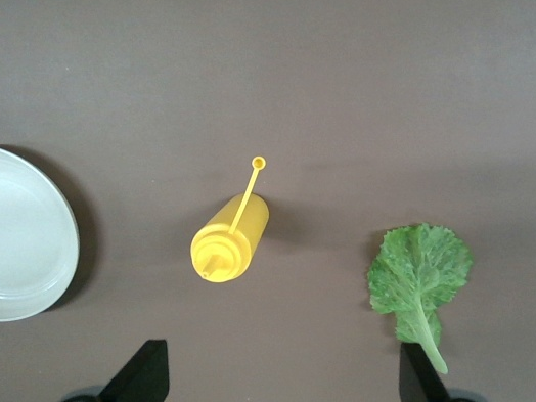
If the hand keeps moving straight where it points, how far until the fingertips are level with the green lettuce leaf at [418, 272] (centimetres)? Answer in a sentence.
The along-axis distance from the fingertips to the green lettuce leaf at [418, 272] works out to 27.3 centimetres.
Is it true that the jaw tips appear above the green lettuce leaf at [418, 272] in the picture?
No.
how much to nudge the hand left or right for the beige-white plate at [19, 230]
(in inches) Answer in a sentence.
To line the gripper up with the beige-white plate at [19, 230], it needs to move 12.4 inches to the left.
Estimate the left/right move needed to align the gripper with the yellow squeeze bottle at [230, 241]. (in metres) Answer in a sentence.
The left/right displacement of the yellow squeeze bottle at [230, 241] relative to the tool tip is 0.050 metres to the left.
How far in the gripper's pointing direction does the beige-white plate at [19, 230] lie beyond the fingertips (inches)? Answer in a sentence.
Ignoring sideways offset, the beige-white plate at [19, 230] is ahead of the fingertips along the gripper's pointing direction by 11.1 inches.
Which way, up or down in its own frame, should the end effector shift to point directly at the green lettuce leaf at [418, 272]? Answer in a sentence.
In the tool frame, pointing straight at the green lettuce leaf at [418, 272] requires the gripper to move down.
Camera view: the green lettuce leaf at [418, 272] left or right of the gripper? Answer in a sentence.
The green lettuce leaf at [418, 272] is positioned to the gripper's right.
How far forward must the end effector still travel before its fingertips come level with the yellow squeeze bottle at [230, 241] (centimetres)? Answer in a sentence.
In the pointing direction, the distance still to close between the jaws and the yellow squeeze bottle at [230, 241] is 13.8 centimetres.
